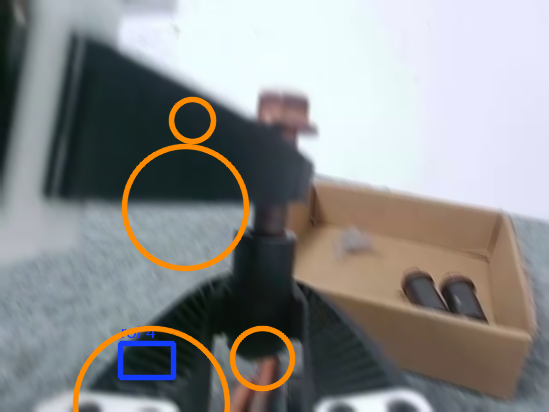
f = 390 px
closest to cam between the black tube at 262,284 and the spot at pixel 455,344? the black tube at 262,284
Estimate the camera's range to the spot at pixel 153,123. 2.6 in
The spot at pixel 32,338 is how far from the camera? 9.0 in
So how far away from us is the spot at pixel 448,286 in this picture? 9.8 in
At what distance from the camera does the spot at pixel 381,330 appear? 8.0 in
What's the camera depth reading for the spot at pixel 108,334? 9.2 in
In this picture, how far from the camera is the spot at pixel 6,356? 8.5 in
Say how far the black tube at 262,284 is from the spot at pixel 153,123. 2.4 in
